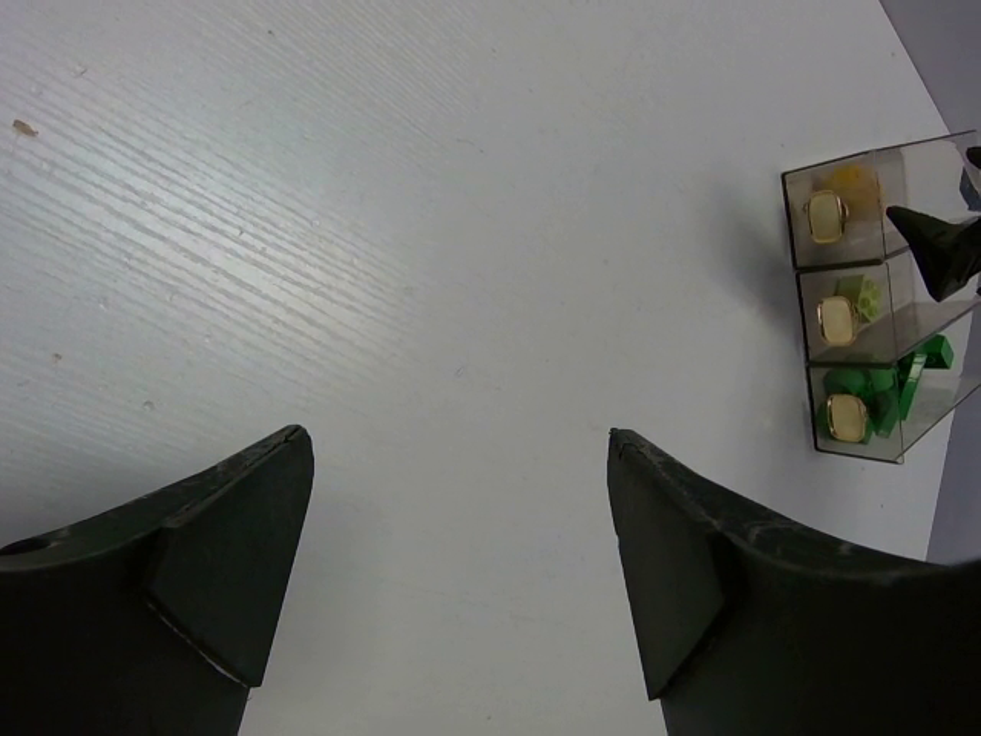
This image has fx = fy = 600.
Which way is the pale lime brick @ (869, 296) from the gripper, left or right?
right
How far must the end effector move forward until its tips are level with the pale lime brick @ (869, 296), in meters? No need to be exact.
around 0.25 m
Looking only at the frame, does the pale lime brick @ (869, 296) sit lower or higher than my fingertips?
higher
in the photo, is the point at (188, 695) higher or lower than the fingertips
lower
